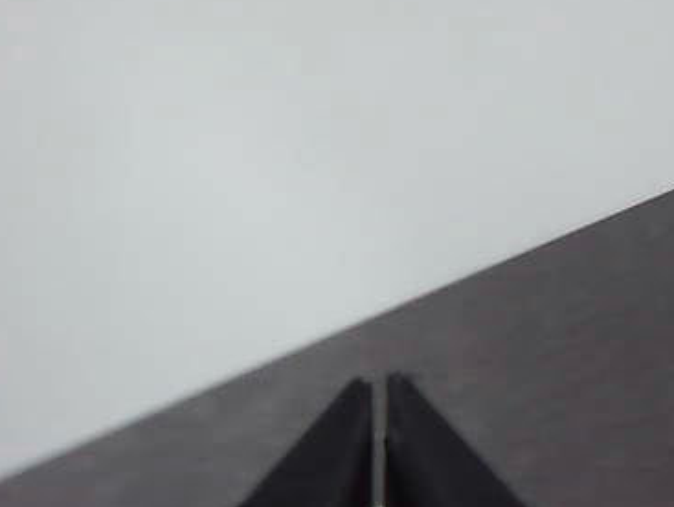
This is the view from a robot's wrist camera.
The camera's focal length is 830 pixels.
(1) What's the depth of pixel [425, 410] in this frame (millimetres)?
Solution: 113 millimetres
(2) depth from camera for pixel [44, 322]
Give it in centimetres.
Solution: 84.8 centimetres
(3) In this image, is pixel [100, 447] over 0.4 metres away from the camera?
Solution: yes
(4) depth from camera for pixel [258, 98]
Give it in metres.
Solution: 0.739 metres
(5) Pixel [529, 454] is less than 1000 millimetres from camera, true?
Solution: yes
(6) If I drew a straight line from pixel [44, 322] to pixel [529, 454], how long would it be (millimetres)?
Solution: 554 millimetres
